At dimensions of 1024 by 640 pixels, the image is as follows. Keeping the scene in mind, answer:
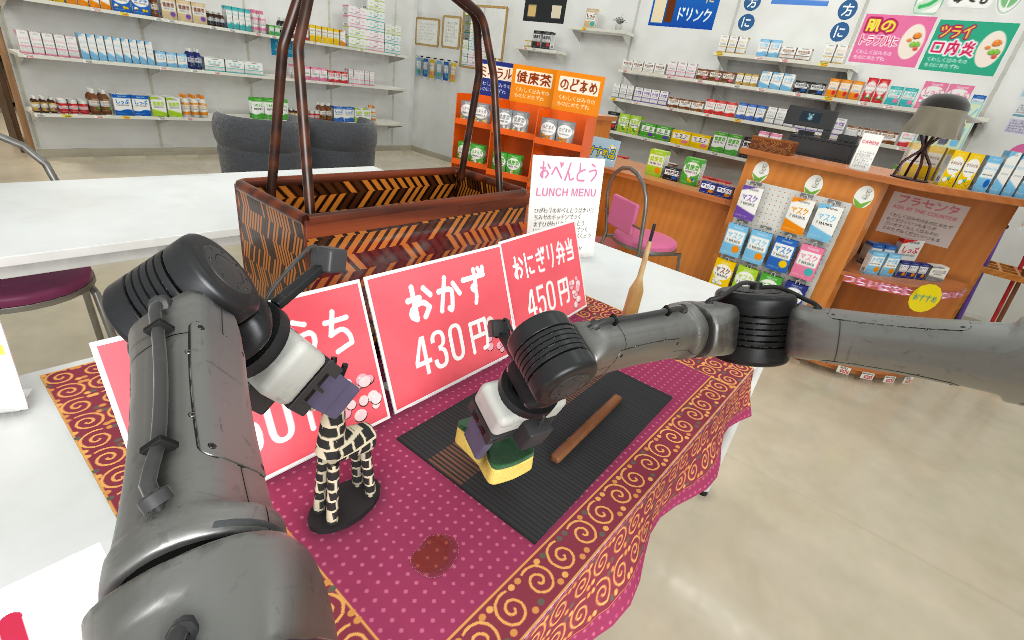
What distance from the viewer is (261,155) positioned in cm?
357.6

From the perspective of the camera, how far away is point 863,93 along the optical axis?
3.417 m

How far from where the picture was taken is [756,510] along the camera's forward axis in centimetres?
165.3

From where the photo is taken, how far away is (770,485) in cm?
177.3

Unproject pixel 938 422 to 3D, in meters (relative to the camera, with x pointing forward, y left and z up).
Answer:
(2.331, -2.032, -0.488)

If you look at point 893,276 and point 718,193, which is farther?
point 718,193

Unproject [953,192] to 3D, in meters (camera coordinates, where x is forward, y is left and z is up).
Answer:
(2.141, -1.931, 0.558)

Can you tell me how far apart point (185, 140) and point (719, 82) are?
500.8 cm

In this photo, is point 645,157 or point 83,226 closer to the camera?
point 83,226

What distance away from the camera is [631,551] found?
0.673 m

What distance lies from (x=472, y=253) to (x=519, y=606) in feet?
1.826

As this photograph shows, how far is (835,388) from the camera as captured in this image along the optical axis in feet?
8.158

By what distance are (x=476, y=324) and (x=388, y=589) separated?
46.7cm

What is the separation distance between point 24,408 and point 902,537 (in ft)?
7.461

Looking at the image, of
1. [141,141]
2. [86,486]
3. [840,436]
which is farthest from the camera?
[141,141]

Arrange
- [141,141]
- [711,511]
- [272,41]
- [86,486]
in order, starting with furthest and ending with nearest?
[272,41] > [141,141] > [711,511] > [86,486]

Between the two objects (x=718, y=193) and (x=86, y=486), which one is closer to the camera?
(x=86, y=486)

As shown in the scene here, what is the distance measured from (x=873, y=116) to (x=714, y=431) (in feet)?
13.023

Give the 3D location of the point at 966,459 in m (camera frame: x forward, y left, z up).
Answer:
(2.091, -1.942, -0.596)

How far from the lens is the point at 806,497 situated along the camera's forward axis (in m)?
1.744

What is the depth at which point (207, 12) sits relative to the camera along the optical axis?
4397mm

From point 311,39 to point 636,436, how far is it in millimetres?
5774

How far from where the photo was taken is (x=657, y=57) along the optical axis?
450.3 cm
